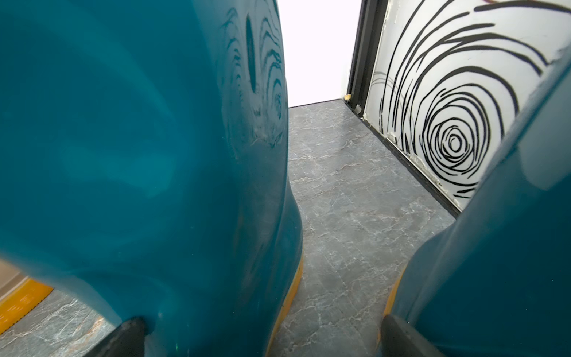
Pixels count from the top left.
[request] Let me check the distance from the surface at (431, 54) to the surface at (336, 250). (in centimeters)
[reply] 28 cm
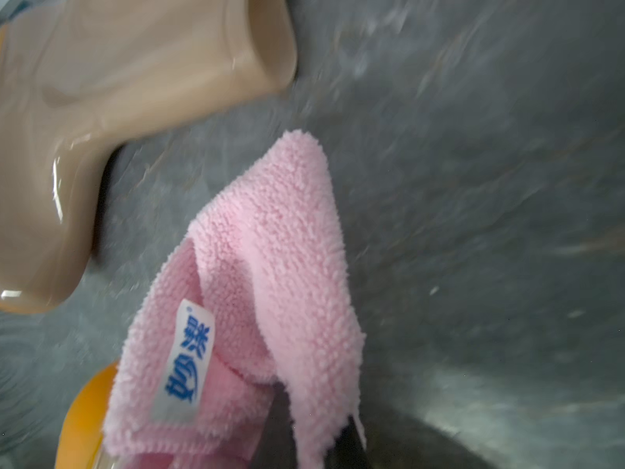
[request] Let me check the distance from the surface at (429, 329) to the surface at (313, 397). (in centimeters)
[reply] 8 cm
